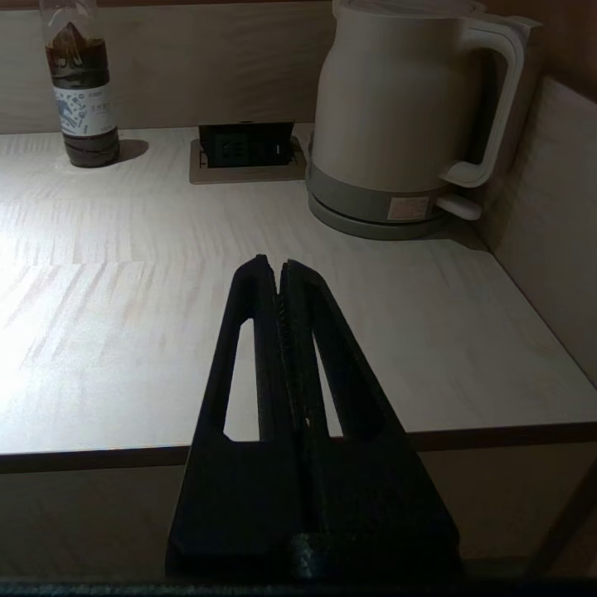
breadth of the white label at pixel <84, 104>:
57 millimetres
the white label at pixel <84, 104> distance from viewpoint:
590 millimetres
